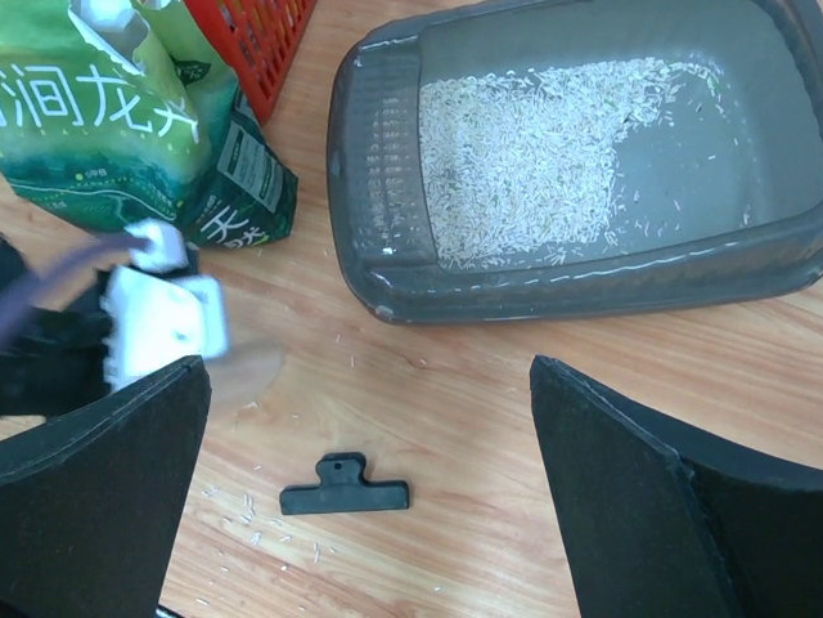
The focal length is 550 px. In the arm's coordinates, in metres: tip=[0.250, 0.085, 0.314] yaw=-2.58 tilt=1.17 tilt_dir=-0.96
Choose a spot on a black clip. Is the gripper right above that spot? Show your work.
Black clip: pixel (342, 495)
Spot straight below the gripper: (414, 436)
Offset right in the image ≈ -0.057 m
Offset up in the image ≈ -0.045 m
Image right, in the arm's axes = (cos(yaw), sin(yaw)) = (cos(-2.58), sin(-2.58)) = (-0.846, -0.533)
Image up, in the arm's axes = (-sin(yaw), cos(yaw)) = (0.533, -0.846)
Move = offset right × image right + offset up × image up = -0.057 × (-0.846, -0.533) + (-0.045) × (0.533, -0.846) = (0.024, 0.068) m
New position = tip + move = (0.250, 0.085) + (0.024, 0.068) = (0.274, 0.153) m
Length of the move = √(0.024² + 0.068²) = 0.072 m
Lined up (within 0.02 m)? 0.072 ≥ 0.02, so no
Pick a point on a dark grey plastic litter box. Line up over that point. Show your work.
Dark grey plastic litter box: pixel (774, 54)
Spot straight below the gripper: (414, 436)
Offset right in the image ≈ 0.275 m
Offset up in the image ≈ 0.262 m
Image right, in the arm's axes = (cos(yaw), sin(yaw)) = (cos(-2.58), sin(-2.58)) = (-0.846, -0.533)
Image up, in the arm's axes = (-sin(yaw), cos(yaw)) = (0.533, -0.846)
Move = offset right × image right + offset up × image up = 0.275 × (-0.846, -0.533) + 0.262 × (0.533, -0.846) = (-0.093, -0.368) m
New position = tip + move = (0.250, 0.085) + (-0.093, -0.368) = (0.157, -0.283) m
Length of the move = √((-0.093)² + (-0.368)²) = 0.380 m
Lined up to begin with (within 0.02 m)? 0.380 ≥ 0.02, so no
